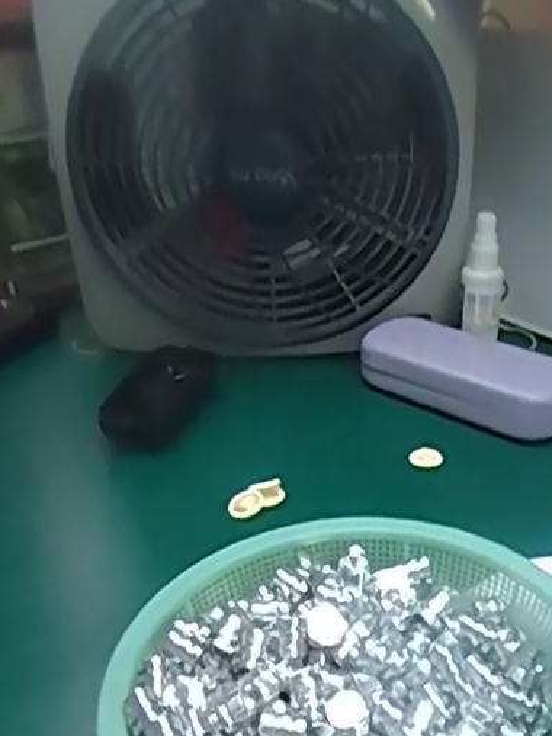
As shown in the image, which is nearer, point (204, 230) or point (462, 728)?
point (462, 728)

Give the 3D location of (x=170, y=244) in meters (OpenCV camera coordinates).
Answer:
(-0.080, -0.094, 0.659)

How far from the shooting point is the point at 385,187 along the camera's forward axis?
61.9cm

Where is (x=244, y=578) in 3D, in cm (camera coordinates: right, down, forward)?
(-1.4, 9.4, 36.8)

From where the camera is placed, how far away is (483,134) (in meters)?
0.616

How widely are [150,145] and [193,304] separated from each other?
129 millimetres

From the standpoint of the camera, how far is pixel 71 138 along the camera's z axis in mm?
602

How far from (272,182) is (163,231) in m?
0.102

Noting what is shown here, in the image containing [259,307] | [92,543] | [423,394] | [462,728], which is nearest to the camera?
[462,728]

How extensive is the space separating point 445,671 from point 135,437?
1.008 ft

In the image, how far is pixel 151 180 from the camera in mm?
634

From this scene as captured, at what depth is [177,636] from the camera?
0.319 metres

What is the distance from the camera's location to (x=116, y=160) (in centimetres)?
60.3

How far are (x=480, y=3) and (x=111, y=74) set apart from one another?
2.092m

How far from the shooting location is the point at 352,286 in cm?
66.1

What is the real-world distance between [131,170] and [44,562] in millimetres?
386

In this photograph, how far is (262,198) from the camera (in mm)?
626

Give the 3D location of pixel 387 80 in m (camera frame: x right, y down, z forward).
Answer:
(0.076, -0.195, 0.581)

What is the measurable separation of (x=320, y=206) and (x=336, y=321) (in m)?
0.095

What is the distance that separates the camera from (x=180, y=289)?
675 millimetres

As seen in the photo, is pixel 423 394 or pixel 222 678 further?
pixel 423 394

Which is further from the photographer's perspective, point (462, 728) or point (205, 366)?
point (205, 366)

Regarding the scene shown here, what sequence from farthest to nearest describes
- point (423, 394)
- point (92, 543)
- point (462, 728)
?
point (92, 543) → point (423, 394) → point (462, 728)
